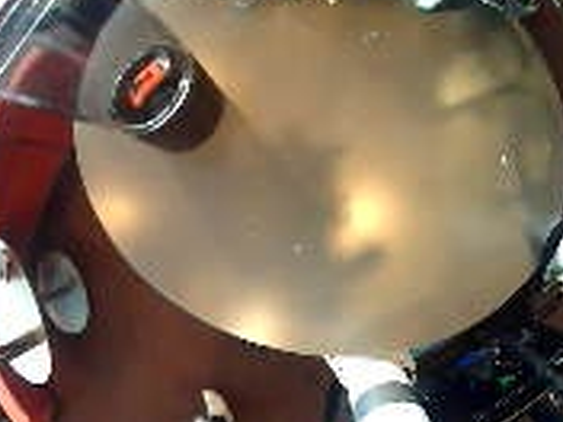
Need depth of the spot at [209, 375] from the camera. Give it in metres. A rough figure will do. 1.18 m
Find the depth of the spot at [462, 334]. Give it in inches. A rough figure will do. 13 in
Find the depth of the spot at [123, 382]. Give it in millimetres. 1221 mm
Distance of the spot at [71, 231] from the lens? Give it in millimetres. 1327 mm
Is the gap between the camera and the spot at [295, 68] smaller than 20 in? yes
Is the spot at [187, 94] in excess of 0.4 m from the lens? no
